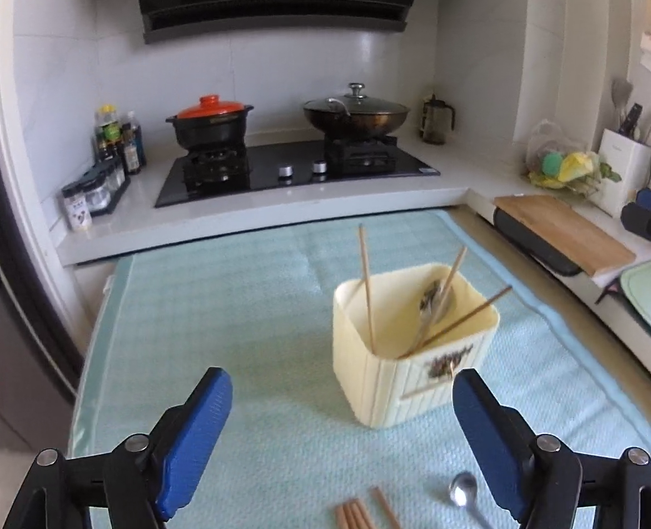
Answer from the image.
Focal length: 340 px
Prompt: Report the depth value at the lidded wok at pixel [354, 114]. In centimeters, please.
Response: Its depth is about 84.0 cm.

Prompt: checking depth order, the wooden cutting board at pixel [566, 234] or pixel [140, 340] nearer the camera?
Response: The closer one is pixel [140, 340].

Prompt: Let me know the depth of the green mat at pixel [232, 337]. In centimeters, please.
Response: Around 49.0 cm.

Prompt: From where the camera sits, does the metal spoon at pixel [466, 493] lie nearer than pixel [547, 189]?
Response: yep

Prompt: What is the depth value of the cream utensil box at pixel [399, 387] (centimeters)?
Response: Its depth is about 32.0 cm.

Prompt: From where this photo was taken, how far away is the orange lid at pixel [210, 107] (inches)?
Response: Somewhere near 32.4 in.

